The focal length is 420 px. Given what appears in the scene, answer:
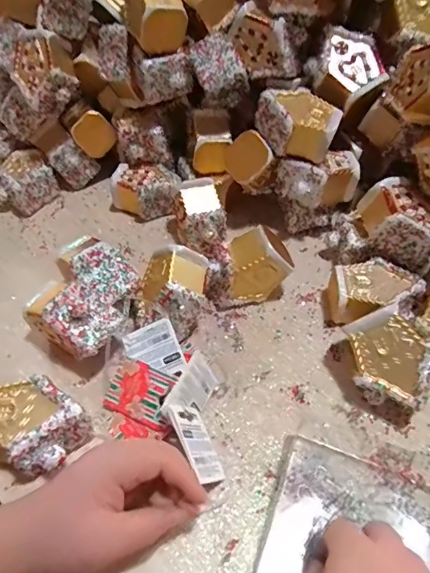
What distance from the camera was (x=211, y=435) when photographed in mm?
339

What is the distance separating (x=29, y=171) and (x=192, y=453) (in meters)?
0.404

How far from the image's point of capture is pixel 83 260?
38.1cm

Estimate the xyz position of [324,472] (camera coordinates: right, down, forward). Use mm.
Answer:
(84, 143, 321)

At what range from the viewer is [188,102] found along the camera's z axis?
20.37 inches

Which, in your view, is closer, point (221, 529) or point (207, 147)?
point (221, 529)

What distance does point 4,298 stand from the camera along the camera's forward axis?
44.1 centimetres

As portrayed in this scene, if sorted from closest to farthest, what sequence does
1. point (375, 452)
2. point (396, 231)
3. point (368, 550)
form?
point (368, 550), point (375, 452), point (396, 231)

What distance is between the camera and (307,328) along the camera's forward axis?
16.22 inches

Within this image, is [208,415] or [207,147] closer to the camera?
[208,415]

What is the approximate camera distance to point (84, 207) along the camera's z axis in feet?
1.773

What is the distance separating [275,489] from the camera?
31.4 cm

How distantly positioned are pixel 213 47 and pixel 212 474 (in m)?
0.408

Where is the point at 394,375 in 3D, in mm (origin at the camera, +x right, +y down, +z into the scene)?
(142, 70, 331)

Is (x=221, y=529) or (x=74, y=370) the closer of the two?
(x=221, y=529)

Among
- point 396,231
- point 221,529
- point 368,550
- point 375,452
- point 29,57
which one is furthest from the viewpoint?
point 29,57

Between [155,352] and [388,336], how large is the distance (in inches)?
7.58

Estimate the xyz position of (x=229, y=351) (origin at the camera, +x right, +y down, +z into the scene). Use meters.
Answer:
(0.014, 0.061, 0.393)

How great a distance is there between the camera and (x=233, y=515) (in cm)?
30.3

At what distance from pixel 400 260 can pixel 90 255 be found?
299 millimetres

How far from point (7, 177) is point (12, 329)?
0.677 ft

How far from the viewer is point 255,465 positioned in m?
0.325

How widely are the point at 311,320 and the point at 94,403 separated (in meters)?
0.220
